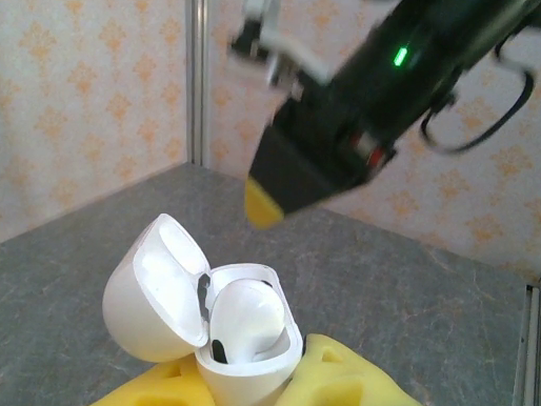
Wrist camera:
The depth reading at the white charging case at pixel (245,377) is 0.069 m.
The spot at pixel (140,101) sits 0.810 m from the camera.
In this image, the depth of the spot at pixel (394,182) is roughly 0.783 m.
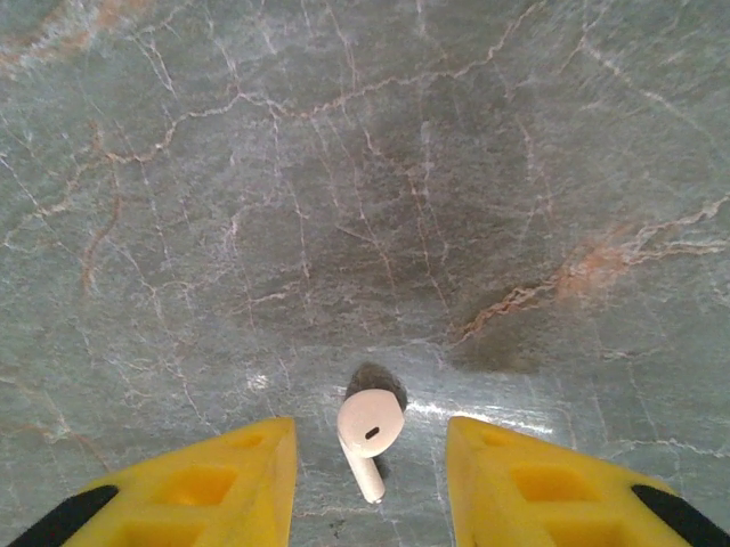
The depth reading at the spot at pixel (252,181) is 0.102 m.
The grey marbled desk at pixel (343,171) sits 0.098 m from the camera.
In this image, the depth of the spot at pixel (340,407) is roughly 0.116 m.
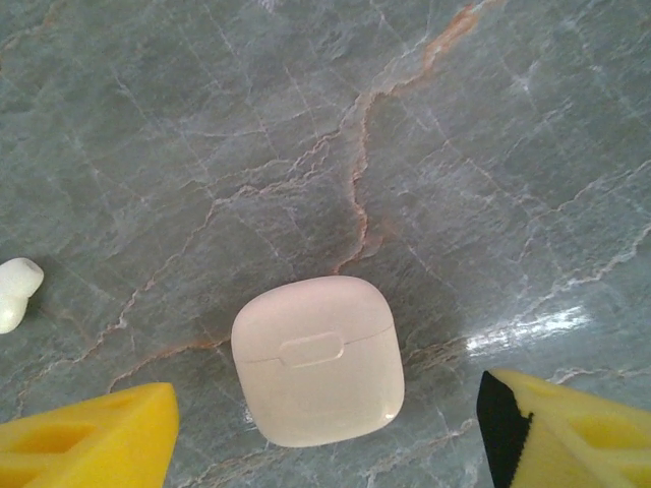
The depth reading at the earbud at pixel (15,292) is 0.118 m.
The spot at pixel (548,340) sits 0.122 m from the camera.
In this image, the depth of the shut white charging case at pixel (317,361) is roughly 0.104 m.
